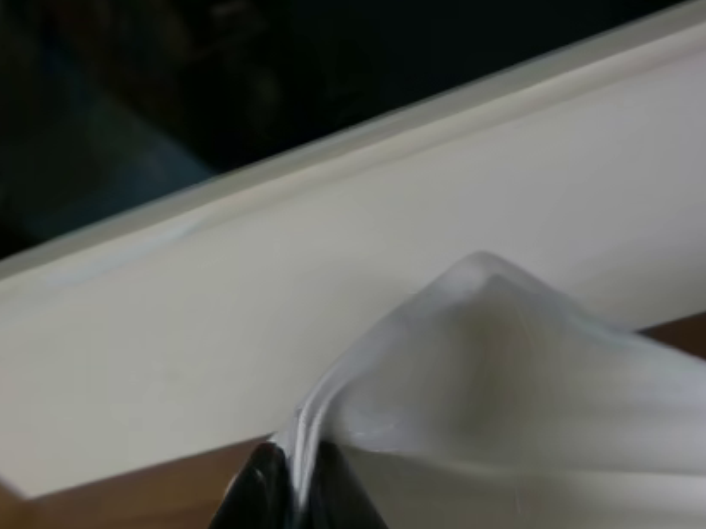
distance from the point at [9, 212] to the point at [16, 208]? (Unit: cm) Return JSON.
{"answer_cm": 0.9}
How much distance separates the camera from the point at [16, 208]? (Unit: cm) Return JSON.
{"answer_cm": 57.2}
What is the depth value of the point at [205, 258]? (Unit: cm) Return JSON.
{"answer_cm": 58.2}
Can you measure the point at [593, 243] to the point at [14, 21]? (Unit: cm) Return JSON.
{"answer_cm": 61.6}
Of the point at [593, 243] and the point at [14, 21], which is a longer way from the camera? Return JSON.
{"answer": "point at [593, 243]"}
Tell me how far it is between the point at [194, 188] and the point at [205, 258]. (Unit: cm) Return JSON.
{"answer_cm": 7.5}
